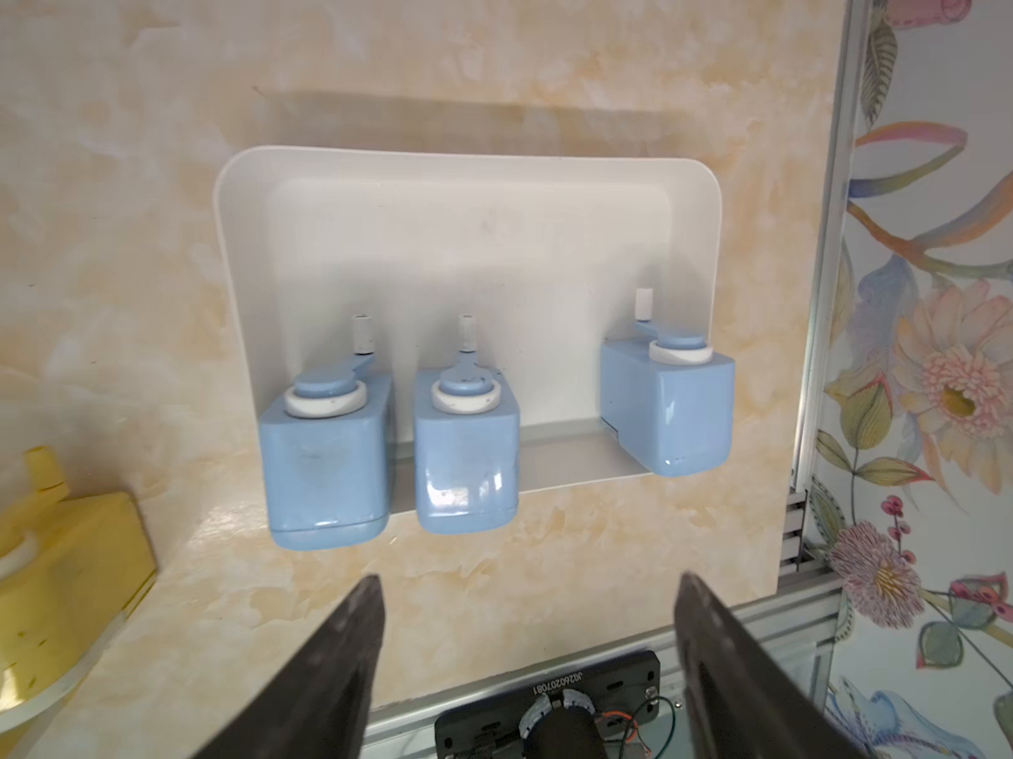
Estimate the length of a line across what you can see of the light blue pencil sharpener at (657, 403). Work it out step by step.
True size: about 7.8 cm
Endpoints: (621, 446), (708, 344)
Size in the image = sqrt((708 - 621)^2 + (446 - 344)^2) = 134 px
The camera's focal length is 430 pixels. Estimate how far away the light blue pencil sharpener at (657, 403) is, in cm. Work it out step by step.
Distance = focal length * true size / size in the image = 430 * 7.8 / 134 = 25.0 cm
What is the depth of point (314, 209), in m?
0.236
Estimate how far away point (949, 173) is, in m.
0.314
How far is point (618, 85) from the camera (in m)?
0.267
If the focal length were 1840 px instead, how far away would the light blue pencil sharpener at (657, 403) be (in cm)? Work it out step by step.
Distance = focal length * true size / size in the image = 1840 * 7.8 / 134 = 107.1 cm
